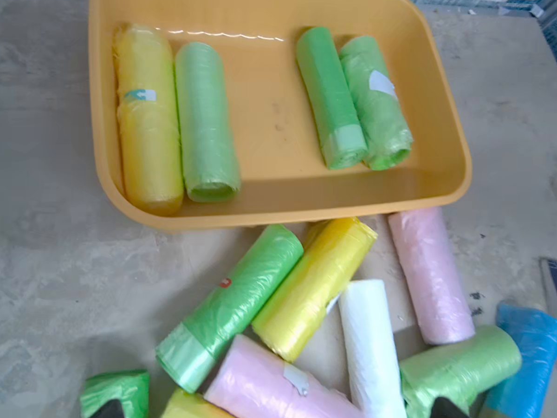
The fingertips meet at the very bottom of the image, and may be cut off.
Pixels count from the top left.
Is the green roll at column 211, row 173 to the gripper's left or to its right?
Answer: left
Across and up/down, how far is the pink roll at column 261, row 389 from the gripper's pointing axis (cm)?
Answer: 1.3cm left, 11.1cm down
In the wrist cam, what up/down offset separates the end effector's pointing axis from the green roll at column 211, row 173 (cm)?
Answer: 1.3cm up
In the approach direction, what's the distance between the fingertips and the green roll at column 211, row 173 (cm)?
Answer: 18.9cm
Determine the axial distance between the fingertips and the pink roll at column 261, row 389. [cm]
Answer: 9.3cm
